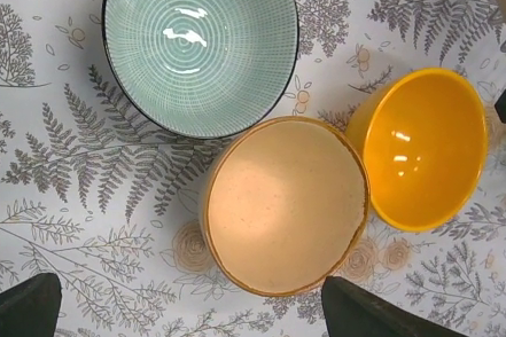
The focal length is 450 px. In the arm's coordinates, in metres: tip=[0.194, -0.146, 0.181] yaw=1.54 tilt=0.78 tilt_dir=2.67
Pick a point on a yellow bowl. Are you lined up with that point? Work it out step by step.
Yellow bowl: at (418, 131)
Going straight down, the gripper lands at: (98, 216)
Error right in the picture: about 0.234 m
Error up in the picture: about 0.057 m
Picture right, in the arm's axes = (cos(yaw), sin(yaw)) = (cos(1.54), sin(1.54)) = (0.031, 1.000)
Picture up, in the arm's axes = (-sin(yaw), cos(yaw)) = (-1.000, 0.031)
Move = error right * picture right + error up * picture up = 0.234 * (0.031, 1.000) + 0.057 * (-1.000, 0.031) = (-0.050, 0.236) m
Target = tip + move = (0.194, -0.146) + (-0.050, 0.236) = (0.144, 0.090) m
Length of the move = sqrt((-0.050)^2 + 0.236^2) = 0.241 m
Lined up (within 0.02 m)? 0.241 >= 0.02, so no
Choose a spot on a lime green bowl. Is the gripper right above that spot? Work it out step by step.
Lime green bowl: at (201, 24)
Going straight down, the gripper lands at: (98, 216)
Error right in the picture: about 0.060 m
Error up in the picture: about 0.118 m
Picture right, in the arm's axes = (cos(yaw), sin(yaw)) = (cos(1.54), sin(1.54)) = (0.031, 1.000)
Picture up, in the arm's axes = (-sin(yaw), cos(yaw)) = (-1.000, 0.031)
Move = error right * picture right + error up * picture up = 0.060 * (0.031, 1.000) + 0.118 * (-1.000, 0.031) = (-0.116, 0.064) m
Target = tip + move = (0.194, -0.146) + (-0.116, 0.064) = (0.078, -0.082) m
Length of the move = sqrt((-0.116)^2 + 0.064^2) = 0.132 m
Lined up (within 0.02 m)? 0.132 >= 0.02, so no
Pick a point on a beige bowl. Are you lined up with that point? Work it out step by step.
Beige bowl: at (286, 193)
Going straight down, the gripper lands at: (98, 216)
Error right in the picture: about 0.132 m
Error up in the picture: about 0.012 m
Picture right, in the arm's axes = (cos(yaw), sin(yaw)) = (cos(1.54), sin(1.54)) = (0.031, 1.000)
Picture up, in the arm's axes = (-sin(yaw), cos(yaw)) = (-1.000, 0.031)
Move = error right * picture right + error up * picture up = 0.132 * (0.031, 1.000) + 0.012 * (-1.000, 0.031) = (-0.008, 0.132) m
Target = tip + move = (0.194, -0.146) + (-0.008, 0.132) = (0.186, -0.014) m
Length of the move = sqrt((-0.008)^2 + 0.132^2) = 0.132 m
Lined up (within 0.02 m)? 0.132 >= 0.02, so no
